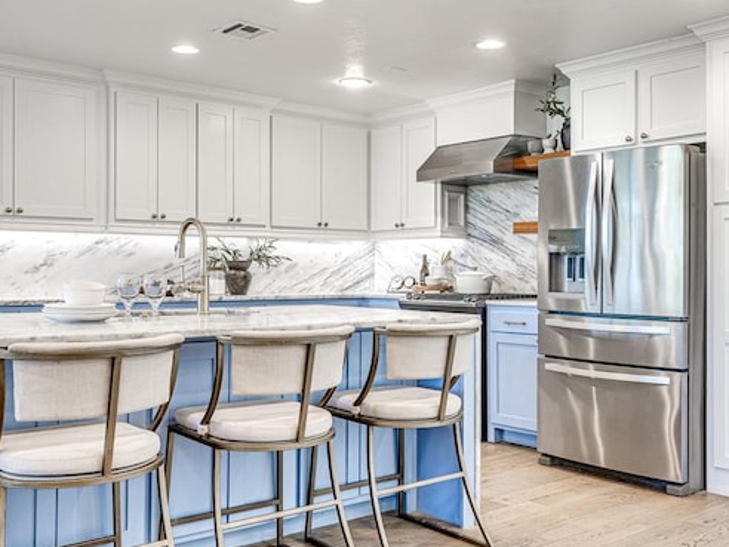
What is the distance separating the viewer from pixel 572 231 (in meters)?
4.36

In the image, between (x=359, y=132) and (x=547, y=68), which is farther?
(x=359, y=132)

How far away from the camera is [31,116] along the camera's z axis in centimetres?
495

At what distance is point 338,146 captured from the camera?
6.45 metres

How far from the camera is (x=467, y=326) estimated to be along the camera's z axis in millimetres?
3055

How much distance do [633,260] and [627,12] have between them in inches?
47.6

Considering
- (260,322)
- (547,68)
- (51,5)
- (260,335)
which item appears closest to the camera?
(260,335)

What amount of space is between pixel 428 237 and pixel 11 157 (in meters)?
2.93

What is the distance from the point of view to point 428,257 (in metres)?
6.47

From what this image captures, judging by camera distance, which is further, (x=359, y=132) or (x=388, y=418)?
(x=359, y=132)

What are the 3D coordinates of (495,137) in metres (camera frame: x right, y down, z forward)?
(0.89, -0.92, 5.43)

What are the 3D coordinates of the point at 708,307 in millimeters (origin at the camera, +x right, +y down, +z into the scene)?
(1722, 170, 3981)

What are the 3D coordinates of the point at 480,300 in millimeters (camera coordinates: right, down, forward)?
(759, 174, 5222)

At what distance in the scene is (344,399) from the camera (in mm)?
3076

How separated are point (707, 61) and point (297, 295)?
3194 millimetres

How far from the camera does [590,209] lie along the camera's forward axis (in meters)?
4.22

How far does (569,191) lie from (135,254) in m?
3.12

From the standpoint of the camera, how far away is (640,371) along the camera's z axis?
403 cm

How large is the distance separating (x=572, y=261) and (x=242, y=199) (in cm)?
257

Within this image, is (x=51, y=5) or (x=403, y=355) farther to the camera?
(x=51, y=5)

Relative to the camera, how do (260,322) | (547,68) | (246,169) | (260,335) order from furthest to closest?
1. (246,169)
2. (547,68)
3. (260,322)
4. (260,335)

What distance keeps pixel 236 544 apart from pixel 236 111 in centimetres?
352

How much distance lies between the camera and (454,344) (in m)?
2.96
